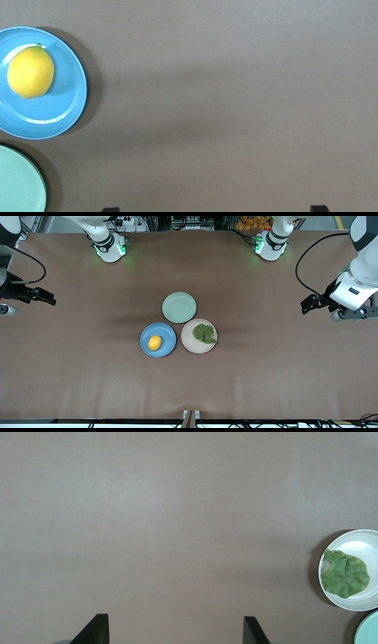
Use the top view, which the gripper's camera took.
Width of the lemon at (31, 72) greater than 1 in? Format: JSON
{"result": true}
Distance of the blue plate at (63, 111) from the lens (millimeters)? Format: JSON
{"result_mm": 575}
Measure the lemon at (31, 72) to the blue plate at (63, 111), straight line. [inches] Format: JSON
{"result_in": 3.7}
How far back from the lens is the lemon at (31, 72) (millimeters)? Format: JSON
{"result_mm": 508}
